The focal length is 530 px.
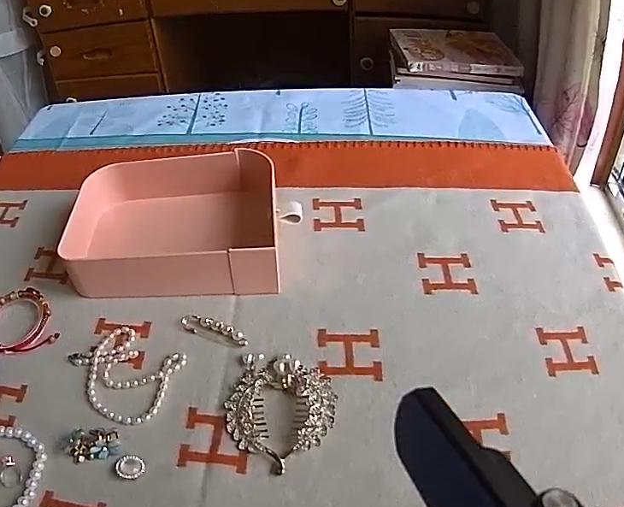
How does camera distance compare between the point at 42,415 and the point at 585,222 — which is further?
the point at 585,222

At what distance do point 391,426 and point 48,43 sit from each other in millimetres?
1340

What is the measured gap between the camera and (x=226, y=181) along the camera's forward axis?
0.49 metres

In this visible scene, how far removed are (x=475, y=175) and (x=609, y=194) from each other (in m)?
0.72

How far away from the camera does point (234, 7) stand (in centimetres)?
114.0

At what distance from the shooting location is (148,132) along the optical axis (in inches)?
22.96

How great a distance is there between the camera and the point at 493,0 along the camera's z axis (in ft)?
3.57

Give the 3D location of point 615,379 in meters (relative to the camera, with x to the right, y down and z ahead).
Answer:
(0.241, 0.094, 0.347)

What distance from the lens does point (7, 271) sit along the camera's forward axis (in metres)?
0.43

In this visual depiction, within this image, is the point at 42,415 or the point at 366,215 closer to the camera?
the point at 42,415

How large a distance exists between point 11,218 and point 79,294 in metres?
0.15

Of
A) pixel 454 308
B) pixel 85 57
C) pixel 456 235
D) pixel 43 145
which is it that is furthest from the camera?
pixel 85 57

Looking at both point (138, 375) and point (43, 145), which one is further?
point (43, 145)

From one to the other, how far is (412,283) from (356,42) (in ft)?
3.05

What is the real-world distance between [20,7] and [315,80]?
910mm

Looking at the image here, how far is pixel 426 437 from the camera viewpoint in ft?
0.35

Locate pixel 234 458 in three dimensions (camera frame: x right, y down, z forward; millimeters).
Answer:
(-44, 131, 315)

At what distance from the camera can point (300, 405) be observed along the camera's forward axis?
339 mm

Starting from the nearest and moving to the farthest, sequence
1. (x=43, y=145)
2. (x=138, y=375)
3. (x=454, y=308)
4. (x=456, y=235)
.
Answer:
(x=138, y=375) < (x=454, y=308) < (x=456, y=235) < (x=43, y=145)

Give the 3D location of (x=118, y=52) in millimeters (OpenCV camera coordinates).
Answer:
(-488, -532, 1232)

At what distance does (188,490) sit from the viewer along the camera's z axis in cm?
29.7

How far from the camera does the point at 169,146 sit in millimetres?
558

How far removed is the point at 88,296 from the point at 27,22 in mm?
1251
